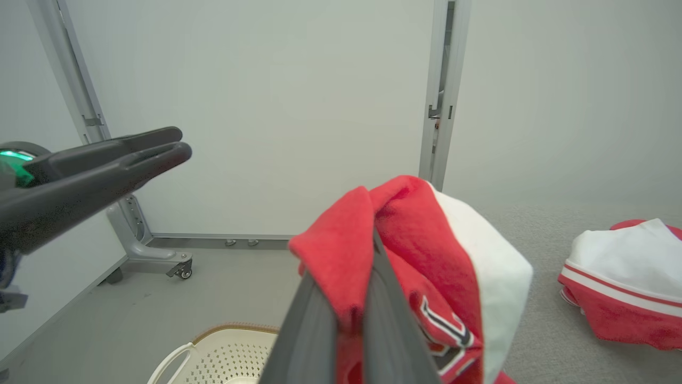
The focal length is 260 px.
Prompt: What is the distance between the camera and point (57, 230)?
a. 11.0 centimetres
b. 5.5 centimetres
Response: a. 11.0 centimetres

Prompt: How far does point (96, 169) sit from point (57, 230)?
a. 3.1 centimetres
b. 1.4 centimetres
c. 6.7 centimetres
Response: a. 3.1 centimetres

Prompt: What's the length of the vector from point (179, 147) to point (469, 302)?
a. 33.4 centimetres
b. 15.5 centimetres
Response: b. 15.5 centimetres

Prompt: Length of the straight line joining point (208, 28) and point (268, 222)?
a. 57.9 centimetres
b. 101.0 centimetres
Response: a. 57.9 centimetres

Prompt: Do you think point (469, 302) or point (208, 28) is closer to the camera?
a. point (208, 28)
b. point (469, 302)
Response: b. point (469, 302)

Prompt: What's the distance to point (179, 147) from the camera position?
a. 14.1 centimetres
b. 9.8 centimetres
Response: a. 14.1 centimetres

